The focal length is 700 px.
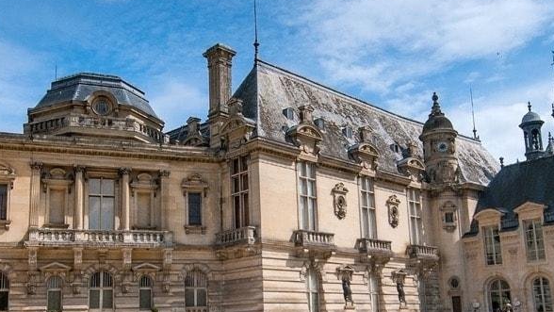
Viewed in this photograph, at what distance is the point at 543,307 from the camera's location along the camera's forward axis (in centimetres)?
4441

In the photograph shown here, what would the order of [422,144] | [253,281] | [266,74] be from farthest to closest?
[422,144] → [266,74] → [253,281]

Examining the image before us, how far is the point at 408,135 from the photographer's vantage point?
53833 mm

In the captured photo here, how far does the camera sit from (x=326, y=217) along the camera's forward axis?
41.3 metres

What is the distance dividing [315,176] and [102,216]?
12485 millimetres

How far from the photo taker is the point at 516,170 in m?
50.8

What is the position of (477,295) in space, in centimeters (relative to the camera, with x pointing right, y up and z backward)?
(1365, -954, -4794)

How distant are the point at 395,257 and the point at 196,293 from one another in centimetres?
1438

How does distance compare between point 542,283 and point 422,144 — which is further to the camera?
point 422,144

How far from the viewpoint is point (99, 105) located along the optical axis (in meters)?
41.2

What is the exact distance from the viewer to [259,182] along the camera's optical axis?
123 ft

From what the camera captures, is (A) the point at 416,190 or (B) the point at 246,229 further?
(A) the point at 416,190

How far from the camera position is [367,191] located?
4474 cm

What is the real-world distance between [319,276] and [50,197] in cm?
1549

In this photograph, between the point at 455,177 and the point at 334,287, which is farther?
the point at 455,177

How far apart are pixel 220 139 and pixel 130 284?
9.63m

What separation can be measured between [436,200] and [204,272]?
19.7 m

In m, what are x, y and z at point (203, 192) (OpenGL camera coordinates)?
(-4.17, -2.08, -39.04)

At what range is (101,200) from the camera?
121ft

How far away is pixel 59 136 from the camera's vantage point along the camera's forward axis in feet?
121

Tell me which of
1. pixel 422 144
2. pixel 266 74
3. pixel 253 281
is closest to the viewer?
pixel 253 281

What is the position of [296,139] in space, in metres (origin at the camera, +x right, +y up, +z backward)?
(1.09, 0.91, -40.27)

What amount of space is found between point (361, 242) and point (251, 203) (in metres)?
8.84
